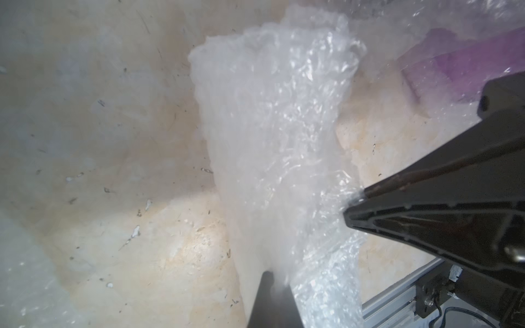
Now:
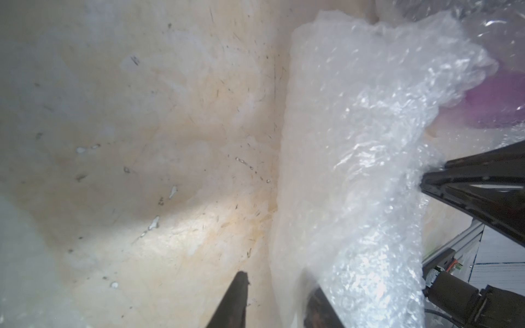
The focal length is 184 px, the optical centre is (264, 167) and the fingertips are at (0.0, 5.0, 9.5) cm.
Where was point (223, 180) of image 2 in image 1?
[192, 189]
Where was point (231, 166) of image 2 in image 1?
[198, 176]
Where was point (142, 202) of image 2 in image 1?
[123, 215]
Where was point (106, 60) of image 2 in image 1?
[79, 107]
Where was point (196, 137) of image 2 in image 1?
[162, 156]
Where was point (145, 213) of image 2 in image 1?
[127, 224]
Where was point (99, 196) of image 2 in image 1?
[88, 213]
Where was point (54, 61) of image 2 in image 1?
[41, 115]
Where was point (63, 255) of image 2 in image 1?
[66, 262]
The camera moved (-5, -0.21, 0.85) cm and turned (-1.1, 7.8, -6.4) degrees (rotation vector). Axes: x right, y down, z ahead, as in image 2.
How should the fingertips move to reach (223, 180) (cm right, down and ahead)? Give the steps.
Match in image 1: (192, 189)
Lens distortion: small
Corrected for the turn = (192, 189) rotated by (1.1, -7.8, 6.4) degrees = (159, 177)
Disparity in x = 159 − 223 = -64 px
Pixels from centre = 159 − 264 = -105 px
Depth = (focal length × move right − pixels from centre × move ahead) ÷ disparity = (184 × (-5) − (-105) × 0.85) ÷ (-64) = (-920 − (-89.25)) ÷ (-64) = -830.75 ÷ (-64) = 13.0 cm
Right of the camera = (x − centre x) × depth ÷ focal length = (223 − 264) × 13.0 ÷ 184 = -2.9 cm
Down from the camera = (y − centre y) × depth ÷ focal length = (180 − 167) × 13.0 ÷ 184 = 0.9 cm
Offset = (right, down, depth) − fingertips = (-2.9, 0.9, 13.0) − (0.0, 5.0, 9.5) = (-2.9, -4.1, 3.5) cm
Would the fingertips close on that exact spot? no
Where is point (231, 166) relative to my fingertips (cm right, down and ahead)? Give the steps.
Match in image 1: (198, 176)
Lens distortion: small
Corrected for the turn = (198, 176) rotated by (1.1, -7.8, 6.4) degrees = (168, 164)
Disparity in x = 168 − 231 = -63 px
Pixels from centre = 168 − 264 = -96 px
Depth = (focal length × move right − pixels from centre × move ahead) ÷ disparity = (184 × (-5) − (-96) × 0.85) ÷ (-63) = (-920 − (-81.6)) ÷ (-63) = -838.4 ÷ (-63) = 13.3 cm
Right of the camera = (x − centre x) × depth ÷ focal length = (231 − 264) × 13.3 ÷ 184 = -2.4 cm
Down from the camera = (y − centre y) × depth ÷ focal length = (166 − 167) × 13.3 ÷ 184 = -0.1 cm
Offset = (right, down, depth) − fingertips = (-2.4, -0.1, 13.3) − (0.0, 5.0, 9.5) = (-2.4, -5.1, 3.8) cm
Would the fingertips close on that exact spot? no
